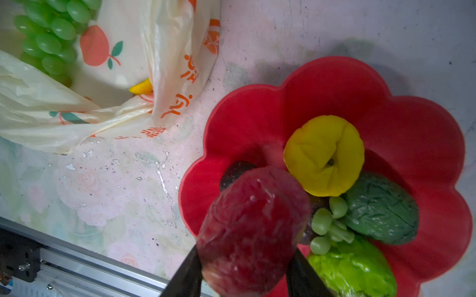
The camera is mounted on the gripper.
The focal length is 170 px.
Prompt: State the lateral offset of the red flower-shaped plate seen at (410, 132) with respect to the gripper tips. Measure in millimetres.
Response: Right by 149 millimetres

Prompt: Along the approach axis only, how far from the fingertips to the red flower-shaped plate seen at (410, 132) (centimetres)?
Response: ~7.5 centimetres

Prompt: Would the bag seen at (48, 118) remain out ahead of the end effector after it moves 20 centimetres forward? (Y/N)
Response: N

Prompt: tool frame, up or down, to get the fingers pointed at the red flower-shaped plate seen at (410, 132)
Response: Up

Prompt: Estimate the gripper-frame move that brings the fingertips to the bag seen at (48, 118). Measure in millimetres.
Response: Left by 188 millimetres, then up by 44 millimetres, then forward by 103 millimetres

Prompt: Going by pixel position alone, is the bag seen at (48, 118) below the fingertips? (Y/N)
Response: N

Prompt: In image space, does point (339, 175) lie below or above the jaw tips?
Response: Above

